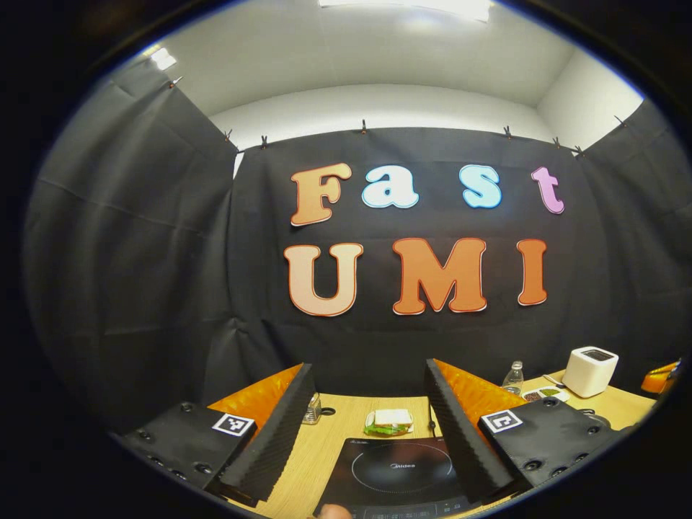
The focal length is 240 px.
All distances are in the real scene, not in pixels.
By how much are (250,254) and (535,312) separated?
1.329 metres

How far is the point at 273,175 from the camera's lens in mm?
1165

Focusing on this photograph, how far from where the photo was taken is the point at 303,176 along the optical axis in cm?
110.9

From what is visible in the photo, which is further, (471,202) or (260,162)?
(260,162)

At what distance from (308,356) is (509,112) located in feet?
7.128

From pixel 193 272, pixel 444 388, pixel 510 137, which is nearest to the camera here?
pixel 444 388

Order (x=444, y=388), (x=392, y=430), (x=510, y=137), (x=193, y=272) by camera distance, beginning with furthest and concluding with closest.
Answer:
(x=510, y=137), (x=193, y=272), (x=392, y=430), (x=444, y=388)

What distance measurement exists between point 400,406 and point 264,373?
2.026 ft

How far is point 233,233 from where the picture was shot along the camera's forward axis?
1.048 meters

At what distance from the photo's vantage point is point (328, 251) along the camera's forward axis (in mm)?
969

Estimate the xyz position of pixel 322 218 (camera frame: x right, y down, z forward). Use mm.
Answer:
(-107, -207, 1019)

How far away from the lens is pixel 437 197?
0.927 m

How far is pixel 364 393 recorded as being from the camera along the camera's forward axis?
0.794 meters

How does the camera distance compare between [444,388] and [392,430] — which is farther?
[392,430]

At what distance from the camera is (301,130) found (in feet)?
4.099

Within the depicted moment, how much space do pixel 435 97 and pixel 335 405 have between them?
2.129 metres

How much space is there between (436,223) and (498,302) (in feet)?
1.495

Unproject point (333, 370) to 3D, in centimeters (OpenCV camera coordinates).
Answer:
(-5.9, 51.0, 84.0)

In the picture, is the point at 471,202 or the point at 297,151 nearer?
the point at 471,202

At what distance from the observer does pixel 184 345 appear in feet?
2.082

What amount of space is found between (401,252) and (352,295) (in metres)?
0.276

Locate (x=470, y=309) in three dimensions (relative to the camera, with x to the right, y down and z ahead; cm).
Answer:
(47.8, 22.1, 78.0)

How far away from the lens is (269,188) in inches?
45.05
